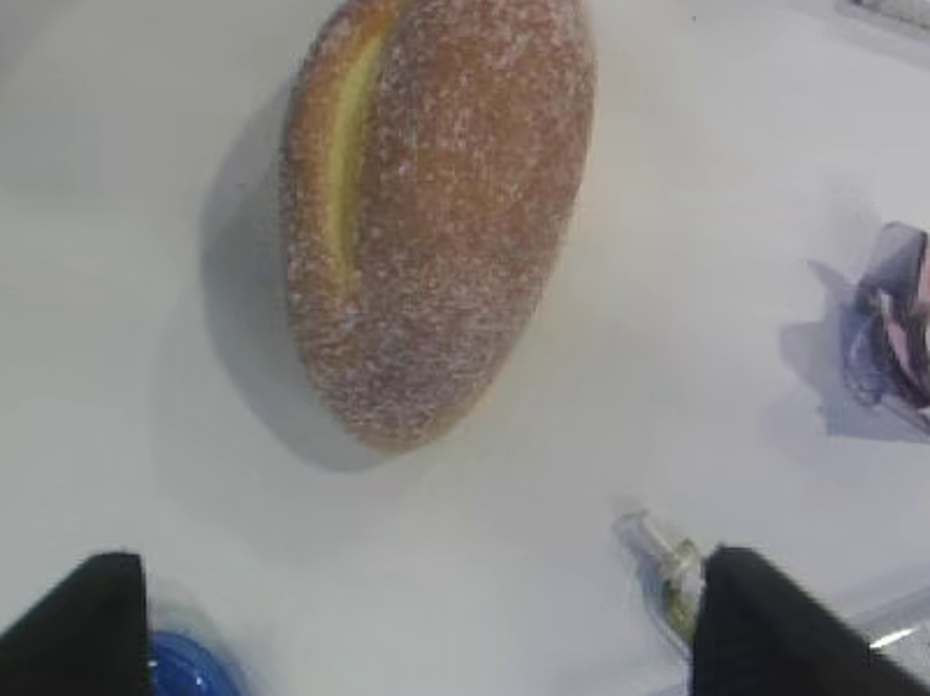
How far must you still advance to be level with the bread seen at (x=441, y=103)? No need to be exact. 11 cm
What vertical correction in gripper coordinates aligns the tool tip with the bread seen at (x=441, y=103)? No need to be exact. up 4 cm
